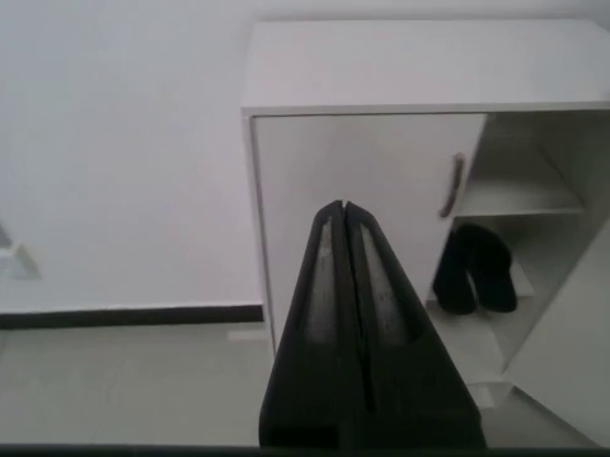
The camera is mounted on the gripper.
The range from the camera to the spot at pixel <19, 352> is 105.0 cm.
The spot at pixel <252, 286> sits 101.3 cm from the camera.
Measured from the camera, the spot at pixel <221, 278> sits behind the spot at pixel <209, 180> by 20.3 cm.
The spot at pixel <430, 178> has a depth from the camera of 47.3 cm.
Between the spot at pixel <149, 60> and the spot at pixel <139, 304>, the more distant from the lens is the spot at pixel <139, 304>.
